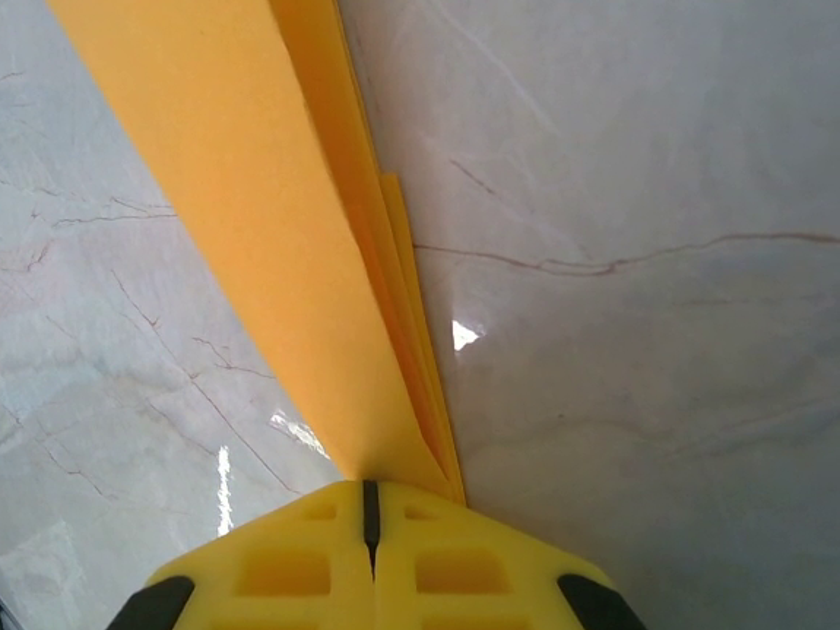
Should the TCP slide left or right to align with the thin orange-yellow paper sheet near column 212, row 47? left
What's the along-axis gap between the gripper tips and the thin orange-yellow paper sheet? about 22 millimeters
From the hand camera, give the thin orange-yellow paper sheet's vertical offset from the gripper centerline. 68 millimeters up
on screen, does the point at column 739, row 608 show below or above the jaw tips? below
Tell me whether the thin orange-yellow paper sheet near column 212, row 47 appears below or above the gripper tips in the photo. above
